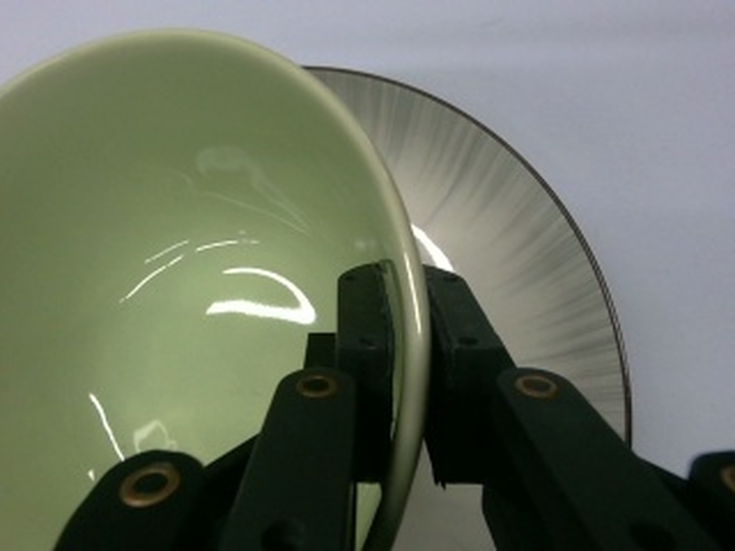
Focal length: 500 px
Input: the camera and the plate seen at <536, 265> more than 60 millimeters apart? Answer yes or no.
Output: yes
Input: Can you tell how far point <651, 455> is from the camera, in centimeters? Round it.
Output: roughly 13 centimeters
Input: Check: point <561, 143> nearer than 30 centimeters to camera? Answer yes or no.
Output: yes
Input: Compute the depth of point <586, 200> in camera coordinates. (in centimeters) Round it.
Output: roughly 15 centimeters
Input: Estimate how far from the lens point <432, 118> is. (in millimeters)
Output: roughly 134 millimeters
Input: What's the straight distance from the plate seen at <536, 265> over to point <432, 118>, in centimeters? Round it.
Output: roughly 5 centimeters
